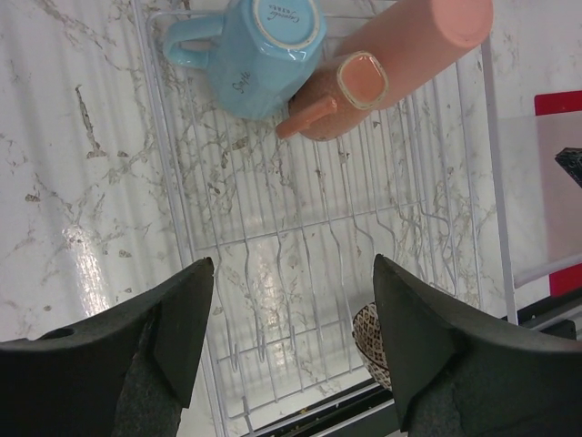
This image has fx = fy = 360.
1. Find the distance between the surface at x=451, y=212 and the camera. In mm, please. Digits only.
467
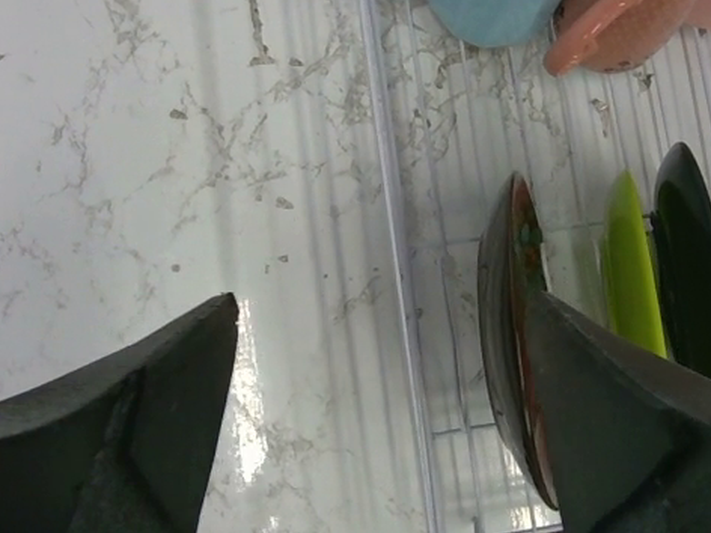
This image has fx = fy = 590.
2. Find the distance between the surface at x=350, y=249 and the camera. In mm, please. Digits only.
361
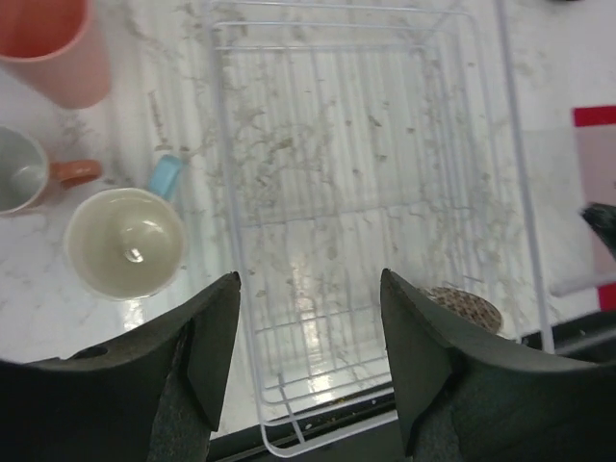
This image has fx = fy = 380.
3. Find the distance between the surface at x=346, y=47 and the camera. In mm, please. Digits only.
451
